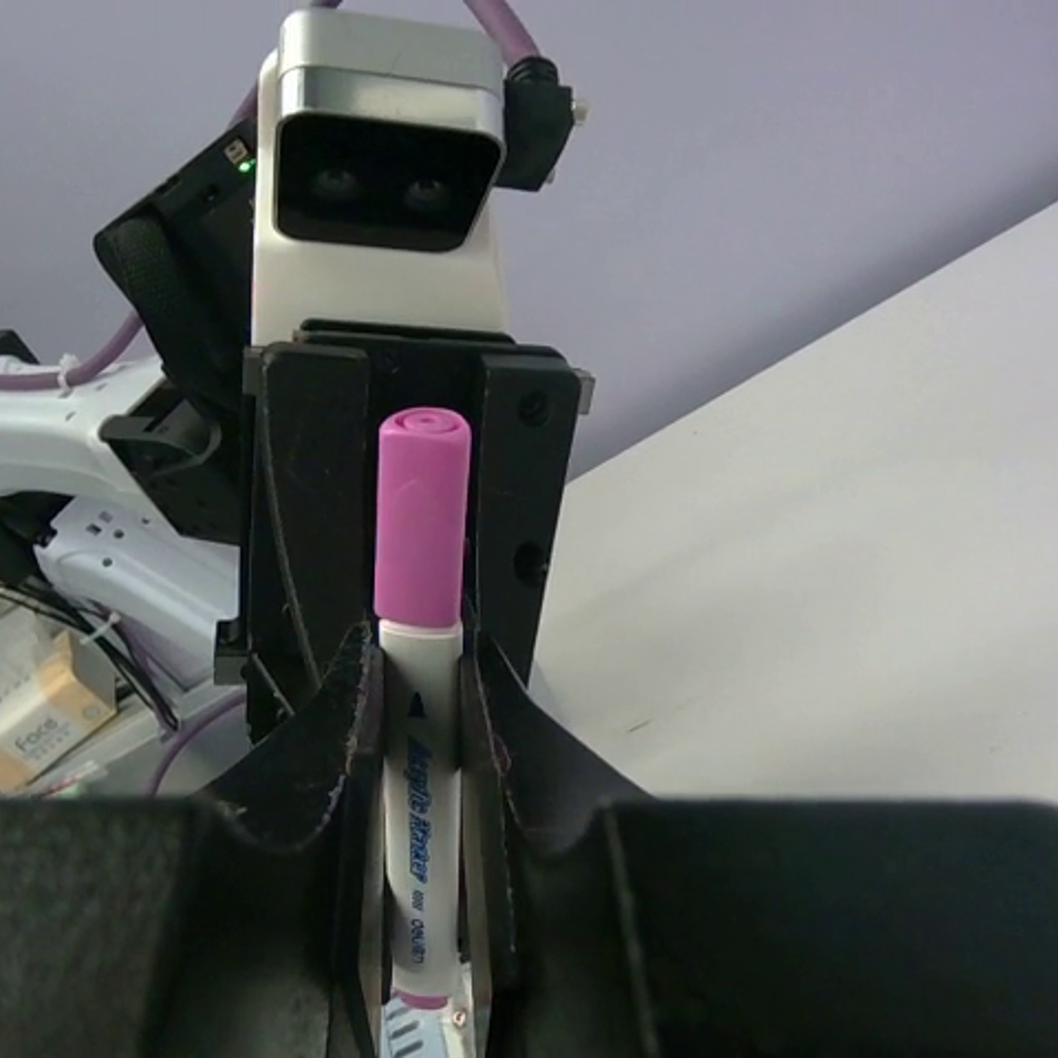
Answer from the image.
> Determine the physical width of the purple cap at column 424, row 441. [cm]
1.2 cm
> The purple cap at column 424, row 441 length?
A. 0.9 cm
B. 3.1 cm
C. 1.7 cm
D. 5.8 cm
B. 3.1 cm
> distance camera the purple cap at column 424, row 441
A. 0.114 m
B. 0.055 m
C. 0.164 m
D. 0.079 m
A. 0.114 m
